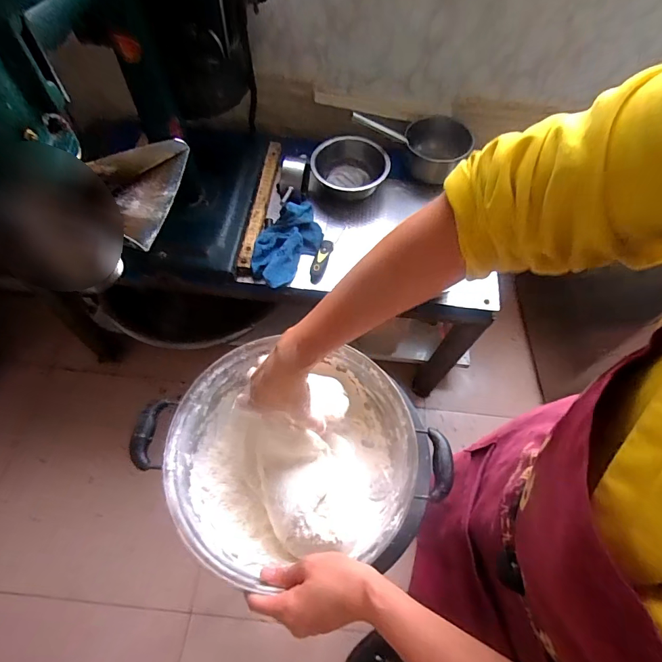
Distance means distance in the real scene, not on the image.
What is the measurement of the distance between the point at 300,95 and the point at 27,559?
1.39 m

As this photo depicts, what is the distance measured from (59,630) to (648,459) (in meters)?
1.43

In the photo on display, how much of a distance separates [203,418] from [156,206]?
0.26m

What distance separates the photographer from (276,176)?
1013mm

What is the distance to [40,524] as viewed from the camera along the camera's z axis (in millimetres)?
1087

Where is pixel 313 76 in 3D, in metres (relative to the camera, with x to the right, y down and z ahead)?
(-0.045, -0.638, 1.033)

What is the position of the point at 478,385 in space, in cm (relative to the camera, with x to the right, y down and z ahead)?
(47.5, 17.6, 132.9)

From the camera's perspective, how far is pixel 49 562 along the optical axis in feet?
3.43

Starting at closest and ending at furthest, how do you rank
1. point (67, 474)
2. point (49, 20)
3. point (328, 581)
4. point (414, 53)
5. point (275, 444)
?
point (328, 581)
point (275, 444)
point (49, 20)
point (414, 53)
point (67, 474)

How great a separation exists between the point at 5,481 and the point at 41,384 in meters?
0.28

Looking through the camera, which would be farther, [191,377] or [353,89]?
[191,377]

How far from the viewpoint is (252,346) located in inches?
20.23

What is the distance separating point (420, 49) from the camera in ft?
3.23

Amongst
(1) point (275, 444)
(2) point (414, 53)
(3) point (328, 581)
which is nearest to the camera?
(3) point (328, 581)

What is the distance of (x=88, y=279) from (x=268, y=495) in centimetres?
42.1

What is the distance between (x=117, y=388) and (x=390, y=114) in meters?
1.14

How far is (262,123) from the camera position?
117.6 centimetres

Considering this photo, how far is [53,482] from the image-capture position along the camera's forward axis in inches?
44.23

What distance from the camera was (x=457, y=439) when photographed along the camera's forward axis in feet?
4.01

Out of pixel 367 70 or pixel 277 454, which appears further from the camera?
pixel 367 70

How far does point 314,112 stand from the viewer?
3.548 ft

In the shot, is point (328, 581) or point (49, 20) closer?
point (328, 581)

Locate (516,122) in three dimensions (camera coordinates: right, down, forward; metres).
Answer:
(0.507, -0.570, 1.129)
